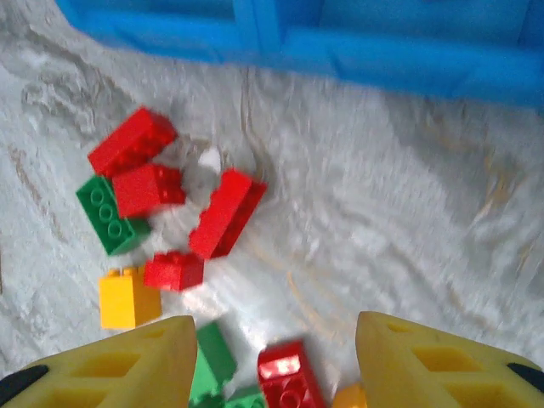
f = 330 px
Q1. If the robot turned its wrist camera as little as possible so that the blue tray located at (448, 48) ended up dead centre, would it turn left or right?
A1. right

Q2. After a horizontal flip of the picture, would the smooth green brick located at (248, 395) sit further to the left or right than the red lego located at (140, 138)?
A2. left

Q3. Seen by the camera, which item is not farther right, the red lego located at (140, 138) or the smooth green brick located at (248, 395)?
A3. the red lego

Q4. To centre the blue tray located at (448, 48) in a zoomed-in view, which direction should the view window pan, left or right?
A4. right

